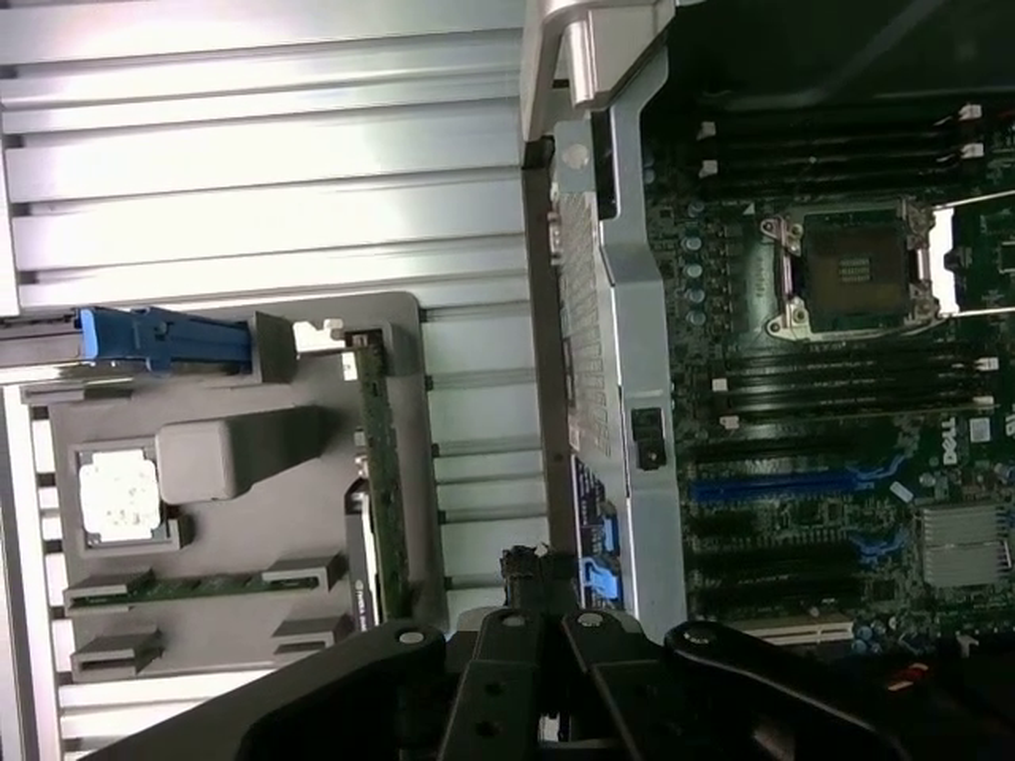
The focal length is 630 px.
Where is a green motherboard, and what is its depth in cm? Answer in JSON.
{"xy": [833, 246], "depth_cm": 34.6}
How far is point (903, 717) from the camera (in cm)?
7.9
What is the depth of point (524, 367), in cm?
36.5
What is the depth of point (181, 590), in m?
0.343
